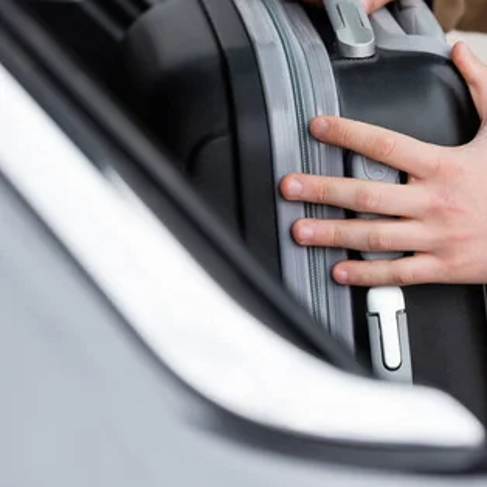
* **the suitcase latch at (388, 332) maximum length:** 55 millimeters.
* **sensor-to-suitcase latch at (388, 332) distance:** 1175 millimeters.
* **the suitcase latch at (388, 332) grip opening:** 22 millimeters.
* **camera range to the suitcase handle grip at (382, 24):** 1303 millimeters.
